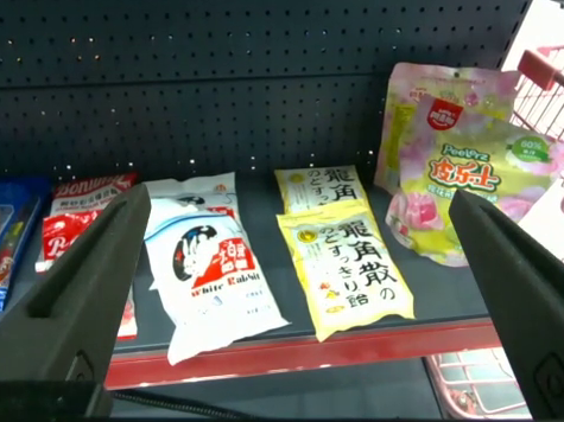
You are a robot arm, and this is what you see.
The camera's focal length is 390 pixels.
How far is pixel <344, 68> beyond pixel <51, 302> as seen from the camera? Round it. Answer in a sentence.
It's 38 cm farther away.
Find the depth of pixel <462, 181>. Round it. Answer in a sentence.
That's 40 cm.
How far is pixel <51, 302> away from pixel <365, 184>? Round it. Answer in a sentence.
They're about 49 cm apart.
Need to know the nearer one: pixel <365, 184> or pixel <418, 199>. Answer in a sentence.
Pixel <418, 199> is nearer the lens.
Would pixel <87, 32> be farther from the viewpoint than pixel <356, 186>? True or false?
false
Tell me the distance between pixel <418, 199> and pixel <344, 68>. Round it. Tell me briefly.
17 cm or so.
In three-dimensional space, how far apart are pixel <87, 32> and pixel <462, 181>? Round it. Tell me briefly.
Roughly 41 cm in a straight line.
